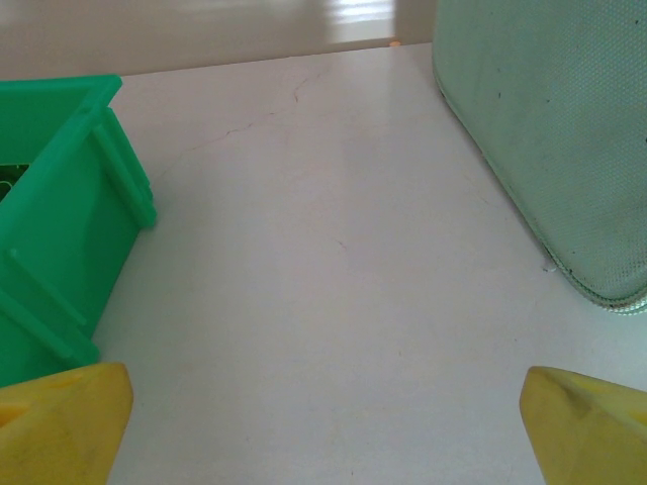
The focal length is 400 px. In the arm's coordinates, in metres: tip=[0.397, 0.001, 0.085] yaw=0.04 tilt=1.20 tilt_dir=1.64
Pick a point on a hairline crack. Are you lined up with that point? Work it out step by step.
Hairline crack: at (266, 115)
Spot straight below the gripper: (340, 462)
Offset right in the image ≈ -0.053 m
Offset up in the image ≈ 0.247 m
Image right, in the arm's axes = (cos(yaw), sin(yaw)) = (cos(0.04), sin(0.04)) = (0.999, 0.040)
Image up, in the arm's axes = (-sin(yaw), cos(yaw)) = (-0.040, 0.999)
Move = offset right · image right + offset up · image up = -0.053 · (0.999, 0.040) + 0.247 · (-0.040, 0.999) = (-0.063, 0.245) m
Goal = tip + move = (0.397, 0.001) + (-0.063, 0.245) = (0.334, 0.246) m
Length of the move = √((-0.063)² + 0.245²) = 0.253 m
Lined up (within 0.02 m)? 0.253 ≥ 0.02, so no
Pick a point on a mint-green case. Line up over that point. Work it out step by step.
Mint-green case: at (546, 132)
Spot straight below the gripper: (340, 462)
Offset right in the image ≈ 0.104 m
Offset up in the image ≈ 0.131 m
Image right, in the arm's axes = (cos(yaw), sin(yaw)) = (cos(0.04), sin(0.04)) = (0.999, 0.040)
Image up, in the arm's axes = (-sin(yaw), cos(yaw)) = (-0.040, 0.999)
Move = offset right · image right + offset up · image up = 0.104 · (0.999, 0.040) + 0.131 · (-0.040, 0.999) = (0.099, 0.135) m
Goal = tip + move = (0.397, 0.001) + (0.099, 0.135) = (0.496, 0.136) m
Length of the move = √(0.099² + 0.135²) = 0.167 m
Already lined up (within 0.02 m)? 0.167 ≥ 0.02, so no
